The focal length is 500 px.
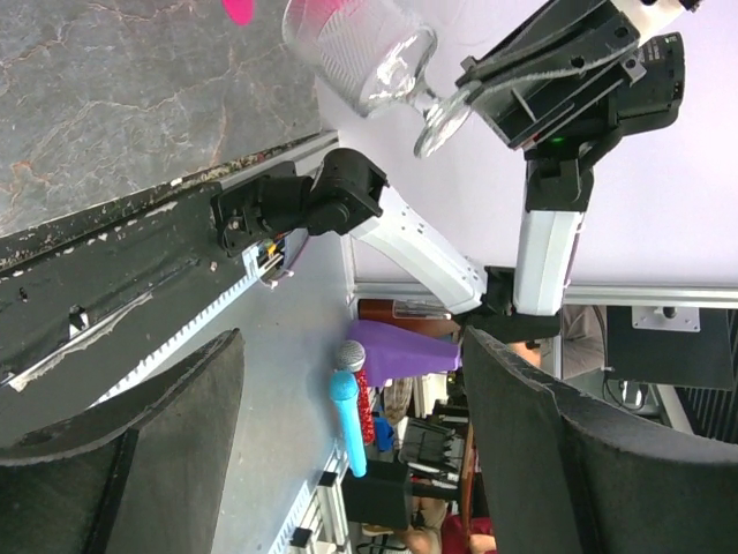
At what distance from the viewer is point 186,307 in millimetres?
474

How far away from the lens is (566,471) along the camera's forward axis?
7.6cm

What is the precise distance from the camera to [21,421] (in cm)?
31.4

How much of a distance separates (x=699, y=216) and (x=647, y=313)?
0.263 m

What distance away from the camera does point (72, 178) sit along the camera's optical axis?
0.353m

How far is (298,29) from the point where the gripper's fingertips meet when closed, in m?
0.226

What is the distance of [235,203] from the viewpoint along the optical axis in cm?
54.5

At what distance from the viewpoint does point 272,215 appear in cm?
57.5

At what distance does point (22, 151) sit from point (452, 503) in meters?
3.646

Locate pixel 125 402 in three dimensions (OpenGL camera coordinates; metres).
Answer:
(-0.045, -0.023, -0.090)

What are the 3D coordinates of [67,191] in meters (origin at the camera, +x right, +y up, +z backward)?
(-0.216, 0.061, -0.351)

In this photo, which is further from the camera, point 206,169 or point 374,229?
point 374,229

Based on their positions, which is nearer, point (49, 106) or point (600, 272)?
point (49, 106)

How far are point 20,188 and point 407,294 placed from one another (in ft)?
2.304

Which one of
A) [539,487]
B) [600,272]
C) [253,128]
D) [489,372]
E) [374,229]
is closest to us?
[539,487]

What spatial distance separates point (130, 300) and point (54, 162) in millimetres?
121

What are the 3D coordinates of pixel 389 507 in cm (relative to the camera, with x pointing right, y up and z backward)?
(12.6, -146.1, -315.6)

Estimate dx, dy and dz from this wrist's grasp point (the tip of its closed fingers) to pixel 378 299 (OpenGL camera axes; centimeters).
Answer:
(2.3, -2.5, -82.3)

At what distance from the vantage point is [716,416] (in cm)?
398.2

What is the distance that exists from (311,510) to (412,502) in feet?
9.223

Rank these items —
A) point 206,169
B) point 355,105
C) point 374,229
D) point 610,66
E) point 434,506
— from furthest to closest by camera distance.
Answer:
point 434,506, point 374,229, point 206,169, point 610,66, point 355,105

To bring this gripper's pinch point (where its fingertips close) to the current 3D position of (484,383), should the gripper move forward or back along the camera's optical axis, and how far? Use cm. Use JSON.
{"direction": "back", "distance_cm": 2.5}

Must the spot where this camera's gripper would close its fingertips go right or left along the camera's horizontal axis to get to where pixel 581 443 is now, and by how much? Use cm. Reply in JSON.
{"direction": "right", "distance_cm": 3.6}

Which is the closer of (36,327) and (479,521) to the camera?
(36,327)

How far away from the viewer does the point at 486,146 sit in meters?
0.803

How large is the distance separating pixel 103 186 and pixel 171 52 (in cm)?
15.6

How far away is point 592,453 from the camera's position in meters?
0.069
